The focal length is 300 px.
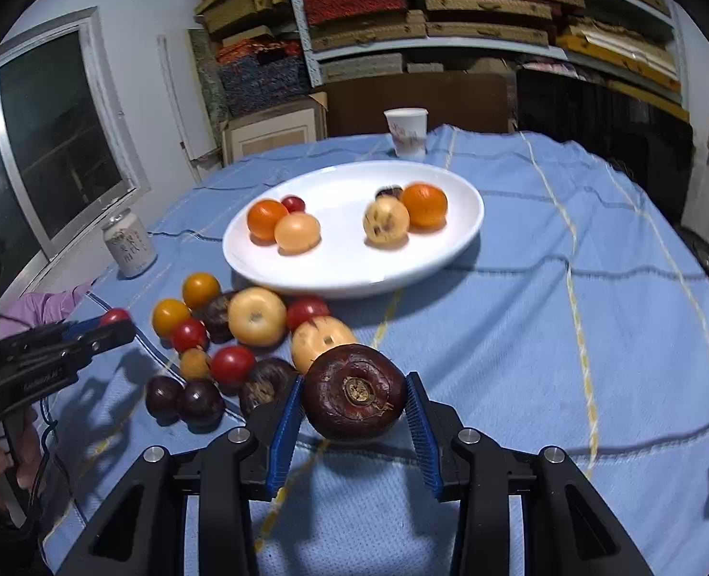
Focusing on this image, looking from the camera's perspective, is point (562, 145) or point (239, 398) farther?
point (562, 145)

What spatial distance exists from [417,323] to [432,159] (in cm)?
35.9

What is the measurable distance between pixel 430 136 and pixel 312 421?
0.606 metres

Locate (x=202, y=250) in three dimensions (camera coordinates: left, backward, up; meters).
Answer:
(0.194, -0.342, 0.050)

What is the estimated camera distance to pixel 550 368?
0.151 meters

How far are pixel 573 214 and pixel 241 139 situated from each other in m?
1.593

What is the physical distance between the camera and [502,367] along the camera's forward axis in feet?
0.524

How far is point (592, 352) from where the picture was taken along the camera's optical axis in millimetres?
148

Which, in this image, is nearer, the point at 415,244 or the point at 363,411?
the point at 363,411

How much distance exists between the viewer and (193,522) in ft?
0.356

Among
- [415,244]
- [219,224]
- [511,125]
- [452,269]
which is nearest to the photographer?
[452,269]

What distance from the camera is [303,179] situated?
0.365 metres

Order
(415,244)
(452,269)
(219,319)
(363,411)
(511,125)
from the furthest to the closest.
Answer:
(511,125) > (415,244) > (452,269) > (219,319) > (363,411)

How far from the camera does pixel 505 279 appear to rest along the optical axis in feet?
0.704

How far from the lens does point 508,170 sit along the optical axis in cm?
38.4

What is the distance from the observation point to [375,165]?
1.205ft

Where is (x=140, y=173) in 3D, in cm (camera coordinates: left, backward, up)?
(103.9, -108.4, 57.7)

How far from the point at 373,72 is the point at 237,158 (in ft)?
2.795

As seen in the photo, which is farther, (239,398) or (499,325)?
(499,325)

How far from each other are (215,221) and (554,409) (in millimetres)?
463

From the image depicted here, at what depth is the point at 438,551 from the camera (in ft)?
0.294

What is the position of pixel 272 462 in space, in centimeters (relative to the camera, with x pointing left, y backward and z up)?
(2.2, -6.5, -4.5)

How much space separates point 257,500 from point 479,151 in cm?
57.0
